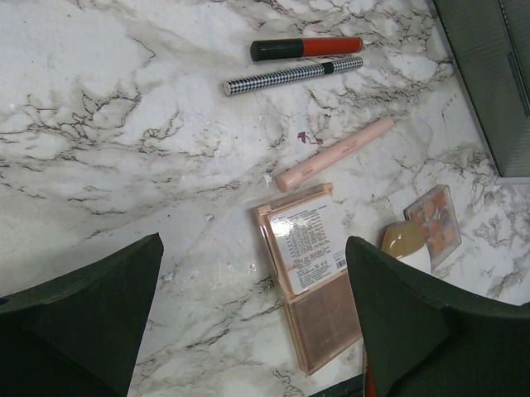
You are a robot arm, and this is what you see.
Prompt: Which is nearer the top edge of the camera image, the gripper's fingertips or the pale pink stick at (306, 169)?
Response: the pale pink stick at (306, 169)

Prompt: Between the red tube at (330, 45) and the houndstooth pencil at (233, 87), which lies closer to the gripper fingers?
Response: houndstooth pencil

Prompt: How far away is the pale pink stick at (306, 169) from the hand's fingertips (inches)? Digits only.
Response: 4.5

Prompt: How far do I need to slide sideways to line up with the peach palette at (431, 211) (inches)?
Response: 6.8 right

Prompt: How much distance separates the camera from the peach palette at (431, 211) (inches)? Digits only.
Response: 12.9

